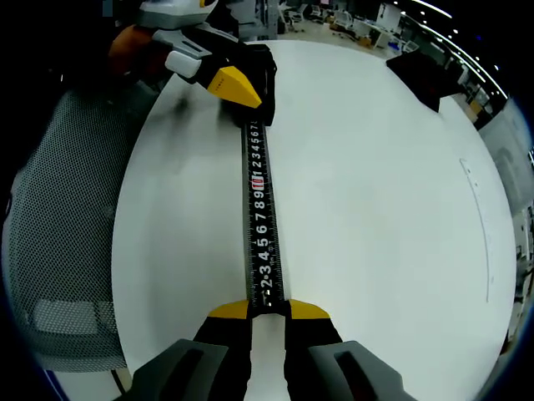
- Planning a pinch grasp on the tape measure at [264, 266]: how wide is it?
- Close to 2.2 cm.
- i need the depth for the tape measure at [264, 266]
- That's 11.3 cm.
